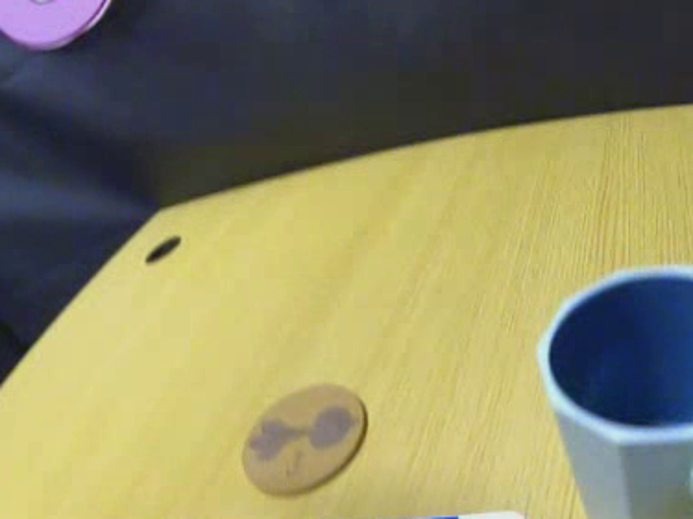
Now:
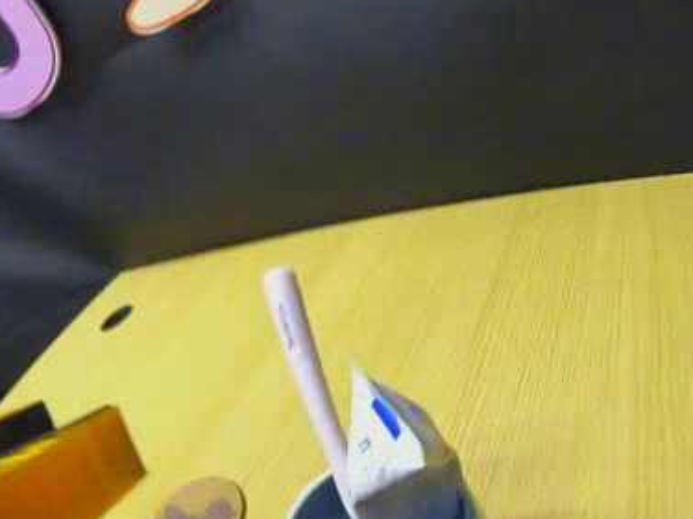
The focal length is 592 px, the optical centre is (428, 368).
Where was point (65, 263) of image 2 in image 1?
[99, 202]
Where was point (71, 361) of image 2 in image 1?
[113, 297]
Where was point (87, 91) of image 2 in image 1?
[143, 12]
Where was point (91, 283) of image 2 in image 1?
[128, 223]
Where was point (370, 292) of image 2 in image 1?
[463, 204]
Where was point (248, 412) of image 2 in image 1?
[348, 322]
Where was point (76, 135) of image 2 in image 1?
[125, 61]
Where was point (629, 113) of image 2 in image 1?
out of view
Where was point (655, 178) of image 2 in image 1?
out of view
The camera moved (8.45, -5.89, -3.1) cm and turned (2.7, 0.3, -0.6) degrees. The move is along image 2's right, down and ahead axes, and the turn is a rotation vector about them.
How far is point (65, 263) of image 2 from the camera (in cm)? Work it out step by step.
In image 1: (99, 202)
Lens distortion: too large to triangulate
Depth by eye ≈ 74.8 cm
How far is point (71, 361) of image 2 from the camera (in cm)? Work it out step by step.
In image 1: (113, 297)
Lens distortion: too large to triangulate
Depth by eye ≈ 69.2 cm
